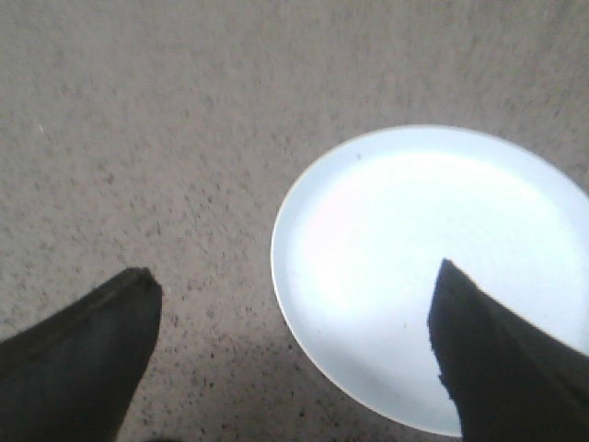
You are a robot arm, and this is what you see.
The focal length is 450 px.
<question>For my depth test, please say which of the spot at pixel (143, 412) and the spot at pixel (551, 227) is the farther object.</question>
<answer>spot at pixel (551, 227)</answer>
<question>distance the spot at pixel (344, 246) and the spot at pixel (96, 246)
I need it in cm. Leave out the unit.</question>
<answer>15.2</answer>
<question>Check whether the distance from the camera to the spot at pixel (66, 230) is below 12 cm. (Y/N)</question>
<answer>N</answer>
